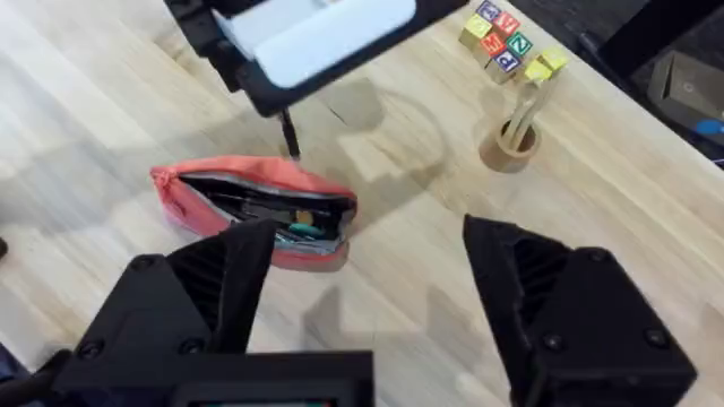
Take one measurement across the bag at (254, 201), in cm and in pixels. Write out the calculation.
Physical size ≈ 20.3 cm
Edges: (167, 166), (346, 239)
Apparent size = √((346 - 167)² + (239 - 166)²) = 193 px
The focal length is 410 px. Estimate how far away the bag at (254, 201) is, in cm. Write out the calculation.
Depth = focal length · physical size / apparent size = 410 · 20.3 / 193 = 43.1 cm
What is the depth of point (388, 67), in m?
0.575
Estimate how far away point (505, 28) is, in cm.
57.2
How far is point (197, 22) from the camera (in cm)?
29.2
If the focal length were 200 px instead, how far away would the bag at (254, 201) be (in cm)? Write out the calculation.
Depth = focal length · physical size / apparent size = 200 · 20.3 / 193 = 21.0 cm
